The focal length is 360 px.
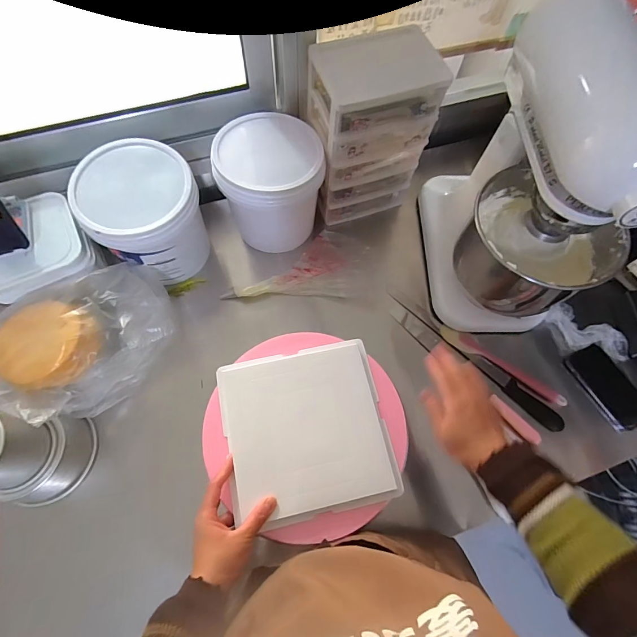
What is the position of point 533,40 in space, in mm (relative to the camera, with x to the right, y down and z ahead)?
(298, -384, 498)

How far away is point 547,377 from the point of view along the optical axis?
41.29 inches

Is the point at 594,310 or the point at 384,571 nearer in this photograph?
the point at 384,571

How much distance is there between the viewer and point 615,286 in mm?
735

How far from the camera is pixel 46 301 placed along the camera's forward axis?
0.55 meters

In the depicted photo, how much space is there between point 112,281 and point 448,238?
638 mm

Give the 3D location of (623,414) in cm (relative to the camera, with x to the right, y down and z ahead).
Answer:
(55.2, 17.3, 65.1)

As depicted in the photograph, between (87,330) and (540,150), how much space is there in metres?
0.71

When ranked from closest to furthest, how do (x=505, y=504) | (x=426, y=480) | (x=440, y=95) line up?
(x=505, y=504), (x=440, y=95), (x=426, y=480)

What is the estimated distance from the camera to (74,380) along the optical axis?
564mm

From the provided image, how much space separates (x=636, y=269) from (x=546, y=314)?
23.9cm

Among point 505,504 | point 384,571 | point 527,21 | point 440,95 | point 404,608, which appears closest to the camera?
point 404,608

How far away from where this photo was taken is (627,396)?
65.8 centimetres

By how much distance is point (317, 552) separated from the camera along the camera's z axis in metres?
0.35

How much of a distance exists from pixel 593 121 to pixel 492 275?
0.26 metres

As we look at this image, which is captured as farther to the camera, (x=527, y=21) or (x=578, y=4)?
(x=527, y=21)

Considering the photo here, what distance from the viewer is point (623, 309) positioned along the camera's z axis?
28.15 inches

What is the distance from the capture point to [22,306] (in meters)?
0.55

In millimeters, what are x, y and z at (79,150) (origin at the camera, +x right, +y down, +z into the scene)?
(-449, -316, 676)

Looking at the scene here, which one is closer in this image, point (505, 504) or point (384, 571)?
point (384, 571)

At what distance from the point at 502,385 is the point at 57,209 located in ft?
2.88

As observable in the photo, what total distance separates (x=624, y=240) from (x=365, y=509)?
0.54 m

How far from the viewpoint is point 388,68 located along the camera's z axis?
671 millimetres
